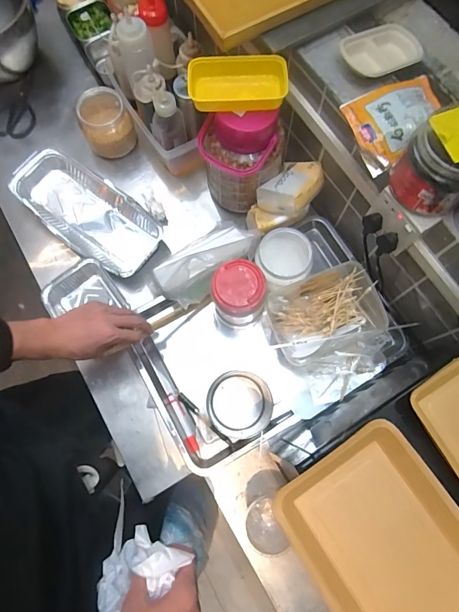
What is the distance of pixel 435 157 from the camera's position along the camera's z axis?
17.91 inches

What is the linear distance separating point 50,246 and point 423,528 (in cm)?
82.5

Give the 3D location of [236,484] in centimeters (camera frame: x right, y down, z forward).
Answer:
(1.4, 33.6, 69.4)

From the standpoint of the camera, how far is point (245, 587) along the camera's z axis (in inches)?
51.38

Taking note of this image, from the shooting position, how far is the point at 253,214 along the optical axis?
733mm

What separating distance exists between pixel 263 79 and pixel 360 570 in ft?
2.35

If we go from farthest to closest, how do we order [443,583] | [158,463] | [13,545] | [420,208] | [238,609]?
[238,609] > [158,463] > [420,208] > [443,583] > [13,545]

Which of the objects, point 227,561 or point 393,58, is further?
point 227,561

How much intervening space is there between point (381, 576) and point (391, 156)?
1.815ft

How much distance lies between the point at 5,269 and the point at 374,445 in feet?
5.58

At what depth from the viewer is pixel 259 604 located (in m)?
1.27

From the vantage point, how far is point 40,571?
33.7 cm

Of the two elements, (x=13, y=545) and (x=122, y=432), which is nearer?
(x=13, y=545)

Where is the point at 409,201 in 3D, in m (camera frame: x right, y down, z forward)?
(0.255, -0.148, 0.523)

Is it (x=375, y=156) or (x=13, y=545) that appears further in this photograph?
(x=375, y=156)

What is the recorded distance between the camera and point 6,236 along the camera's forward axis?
162.5 cm

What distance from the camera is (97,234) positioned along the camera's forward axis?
793mm

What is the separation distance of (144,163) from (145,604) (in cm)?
79.7

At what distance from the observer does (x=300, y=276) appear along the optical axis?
0.68 meters

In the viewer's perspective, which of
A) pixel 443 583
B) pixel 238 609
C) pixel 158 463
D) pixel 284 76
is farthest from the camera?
pixel 238 609

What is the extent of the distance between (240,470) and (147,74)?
2.498 feet

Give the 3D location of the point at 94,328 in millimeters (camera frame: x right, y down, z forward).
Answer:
(-203, 33, 555)

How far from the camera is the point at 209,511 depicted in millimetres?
1305
